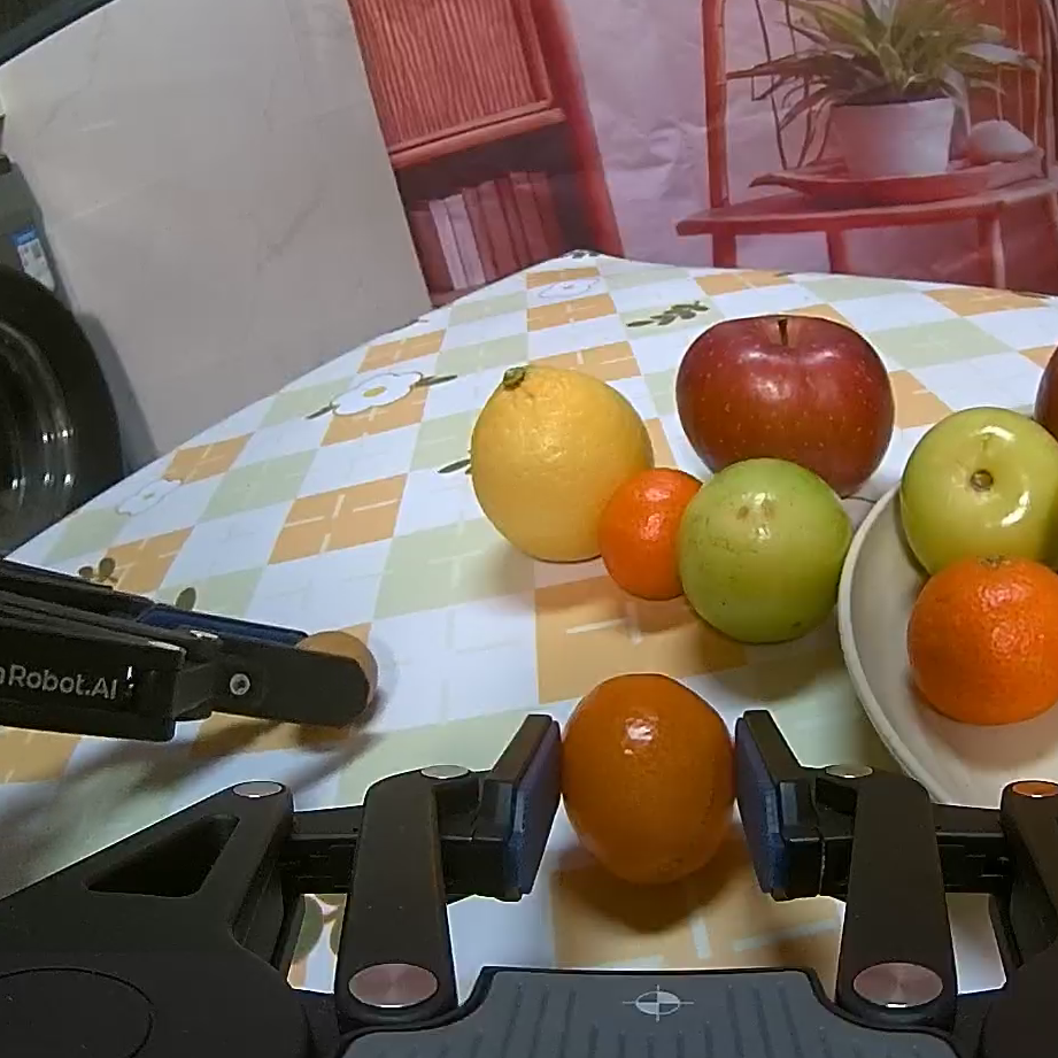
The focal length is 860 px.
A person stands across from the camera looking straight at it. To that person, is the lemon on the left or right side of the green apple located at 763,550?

right

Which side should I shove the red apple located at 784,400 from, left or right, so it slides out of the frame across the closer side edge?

left

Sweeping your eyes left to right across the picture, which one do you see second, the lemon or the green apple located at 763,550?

the green apple

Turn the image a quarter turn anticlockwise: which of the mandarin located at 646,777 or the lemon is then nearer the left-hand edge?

the lemon

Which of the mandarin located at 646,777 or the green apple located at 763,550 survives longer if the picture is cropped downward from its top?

the mandarin

